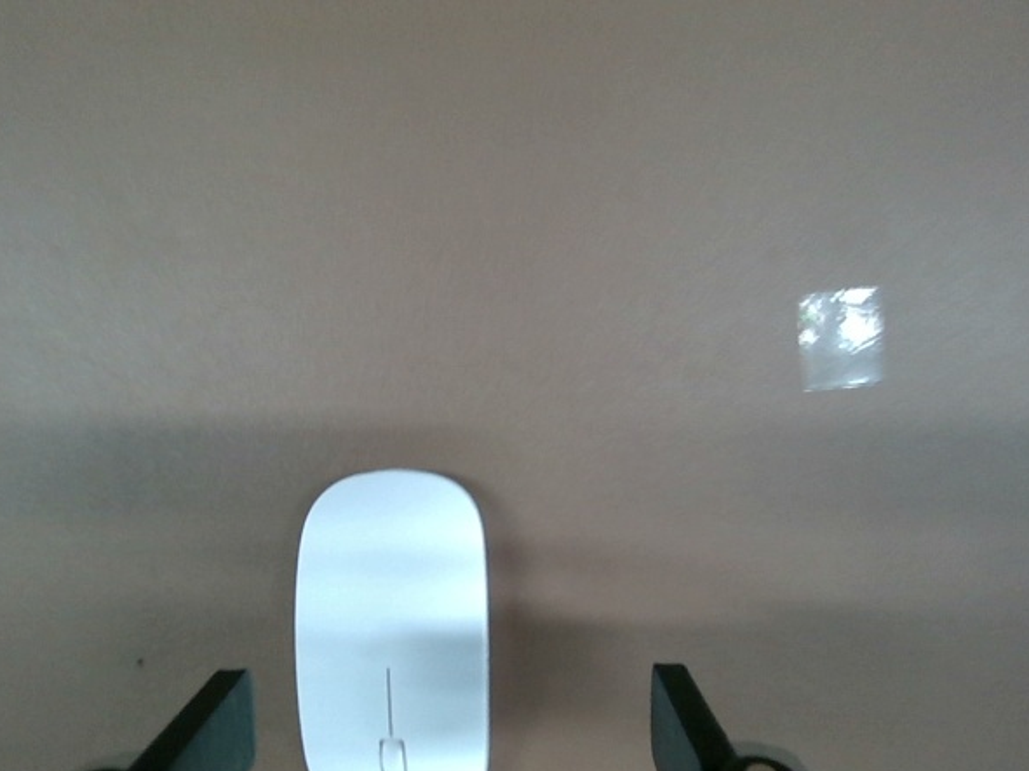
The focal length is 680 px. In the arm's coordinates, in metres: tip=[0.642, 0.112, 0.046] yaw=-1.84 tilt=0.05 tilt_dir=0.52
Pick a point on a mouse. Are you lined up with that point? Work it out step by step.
Mouse: at (390, 573)
Where the gripper would land: (469, 625)
Offset right in the image: about -0.024 m
Offset up in the image: about 0.015 m
Image right, in the arm's axes = (cos(yaw), sin(yaw)) = (cos(-1.84), sin(-1.84)) = (-0.266, -0.964)
Image up, in the arm's axes = (-sin(yaw), cos(yaw)) = (0.964, -0.266)
Move = offset right * image right + offset up * image up = -0.024 * (-0.266, -0.964) + 0.015 * (0.964, -0.266) = (0.021, 0.019) m
Target = tip + move = (0.642, 0.112) + (0.021, 0.019) = (0.663, 0.131) m
Length of the move = sqrt(0.021^2 + 0.019^2) = 0.028 m
Lined up (within 0.02 m)? 0.028 >= 0.02, so no
